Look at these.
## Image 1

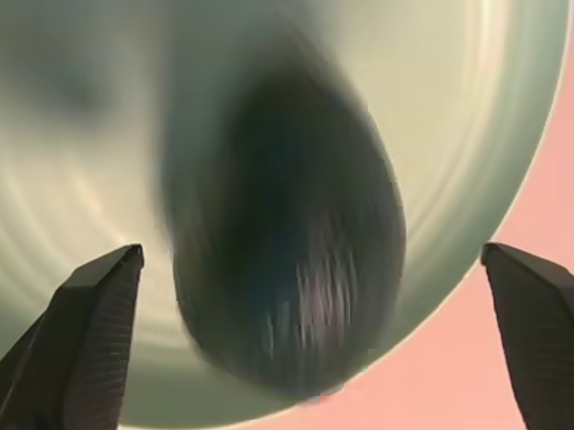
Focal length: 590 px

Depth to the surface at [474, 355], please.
28.8 cm
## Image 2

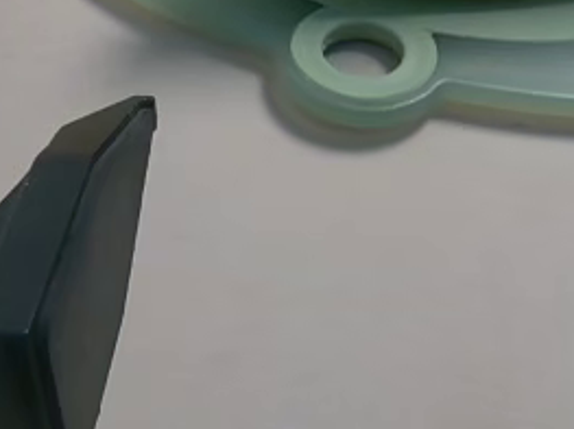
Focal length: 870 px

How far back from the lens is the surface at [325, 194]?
18.5 cm
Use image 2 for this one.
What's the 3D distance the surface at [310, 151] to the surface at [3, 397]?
11.6 cm
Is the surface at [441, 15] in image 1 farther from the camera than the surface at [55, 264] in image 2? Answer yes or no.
yes
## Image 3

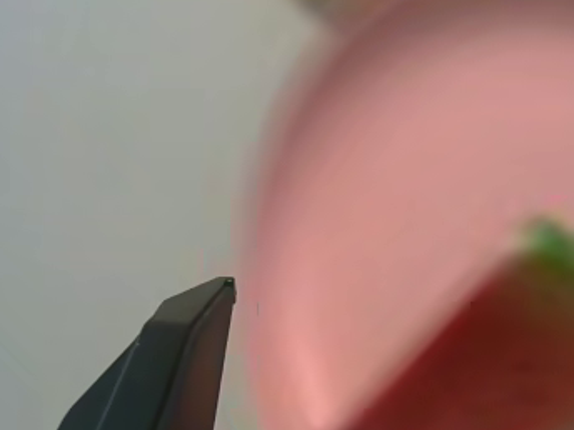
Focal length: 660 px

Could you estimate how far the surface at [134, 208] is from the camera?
37.0 cm
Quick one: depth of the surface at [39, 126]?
42.4 cm
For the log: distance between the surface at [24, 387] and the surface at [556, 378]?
34.2 cm
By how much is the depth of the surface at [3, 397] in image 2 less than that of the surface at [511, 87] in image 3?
10.2 cm
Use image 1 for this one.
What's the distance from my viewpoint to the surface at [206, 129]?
16.1 cm
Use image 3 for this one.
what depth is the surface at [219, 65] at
31.5 cm
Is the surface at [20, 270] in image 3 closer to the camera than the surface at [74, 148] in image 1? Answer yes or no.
no
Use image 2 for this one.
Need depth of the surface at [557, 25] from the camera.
20.5 cm
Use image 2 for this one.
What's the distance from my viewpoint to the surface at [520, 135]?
19.3 cm
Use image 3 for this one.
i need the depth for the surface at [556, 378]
16.4 cm
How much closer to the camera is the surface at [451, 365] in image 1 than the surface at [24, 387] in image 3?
12.9 cm
